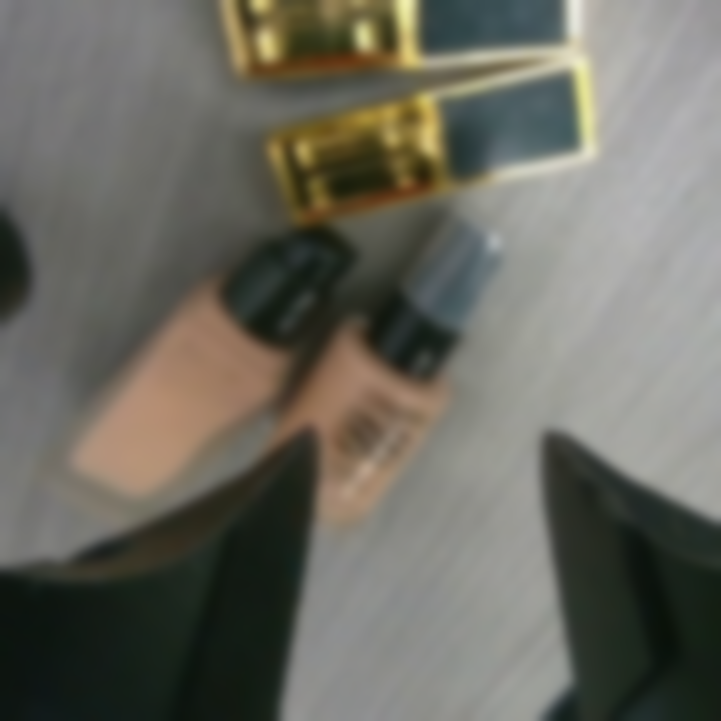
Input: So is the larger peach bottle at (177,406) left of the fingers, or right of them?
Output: left
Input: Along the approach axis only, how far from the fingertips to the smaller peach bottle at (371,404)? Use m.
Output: 0.008
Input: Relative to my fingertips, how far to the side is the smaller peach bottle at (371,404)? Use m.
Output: 0.016 left
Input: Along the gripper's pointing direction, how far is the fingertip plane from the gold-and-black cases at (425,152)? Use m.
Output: 0.044
